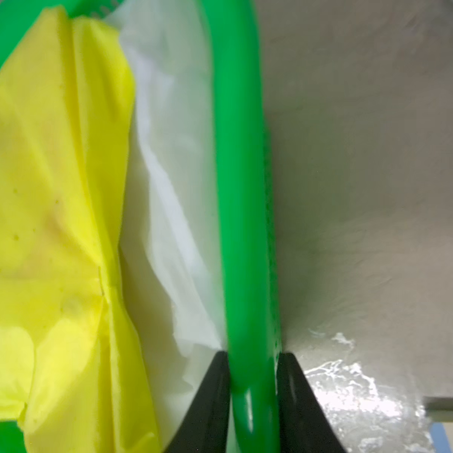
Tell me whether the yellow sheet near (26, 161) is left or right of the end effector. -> left
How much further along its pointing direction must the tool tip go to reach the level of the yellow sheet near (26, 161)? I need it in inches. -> 1.7
